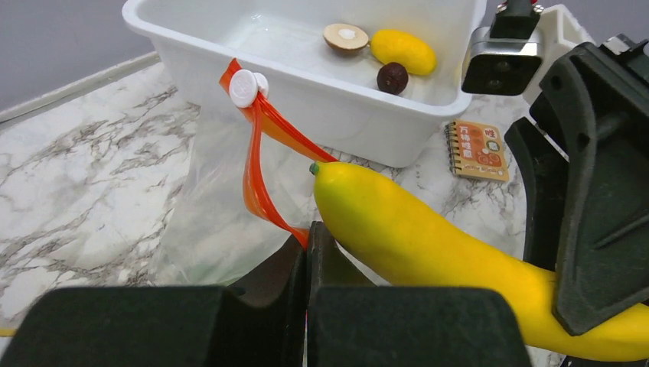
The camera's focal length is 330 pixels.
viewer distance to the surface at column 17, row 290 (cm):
35.5
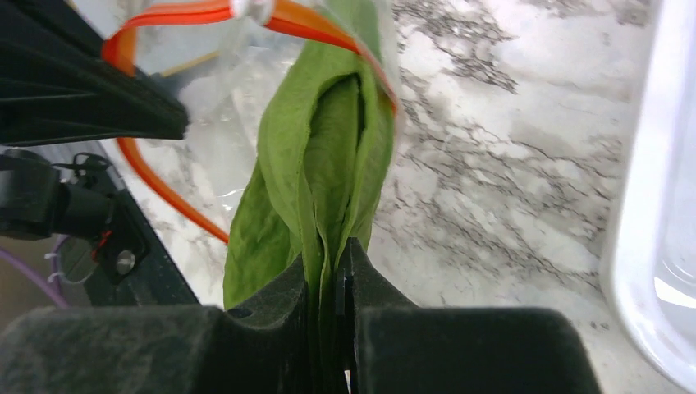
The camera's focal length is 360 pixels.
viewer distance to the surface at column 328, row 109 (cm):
14.8
